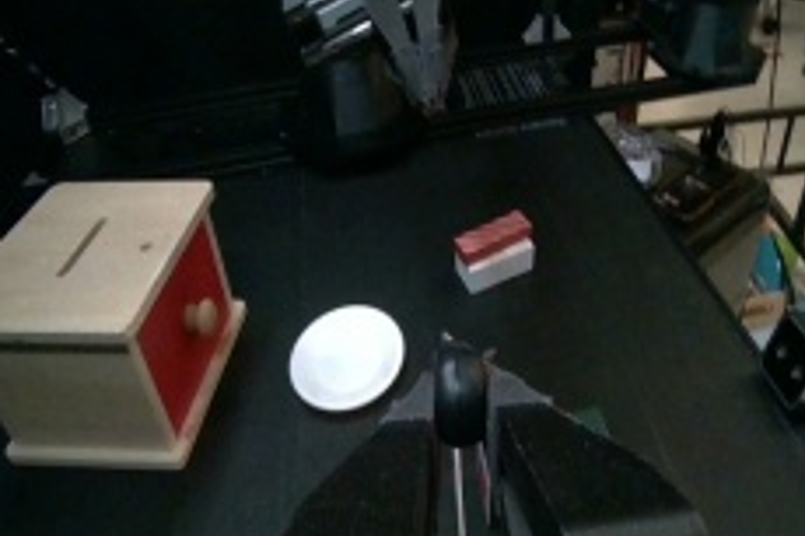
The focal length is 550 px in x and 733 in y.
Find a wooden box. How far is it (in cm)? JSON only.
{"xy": [106, 324], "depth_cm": 35.3}
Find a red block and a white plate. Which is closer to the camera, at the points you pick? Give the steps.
Red block: pixel (495, 246), depth ~ 52.5 cm
White plate: pixel (344, 359), depth ~ 47.5 cm
Compare the depths: 47.5 < 52.5
Answer: white plate
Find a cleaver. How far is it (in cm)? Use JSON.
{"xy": [456, 408], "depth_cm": 12.3}
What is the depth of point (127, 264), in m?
0.390
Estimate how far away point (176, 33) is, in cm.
76.3
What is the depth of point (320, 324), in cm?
49.8
